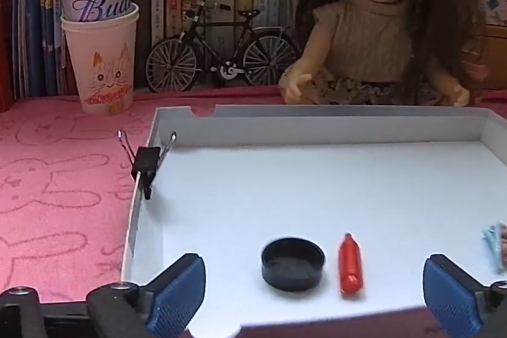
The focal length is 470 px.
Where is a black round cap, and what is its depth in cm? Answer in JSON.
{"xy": [293, 263], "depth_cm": 24.4}
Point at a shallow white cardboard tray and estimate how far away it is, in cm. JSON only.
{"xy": [501, 144], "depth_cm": 39.8}
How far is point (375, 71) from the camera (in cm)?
44.9
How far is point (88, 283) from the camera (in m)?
0.220
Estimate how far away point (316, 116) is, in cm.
38.4
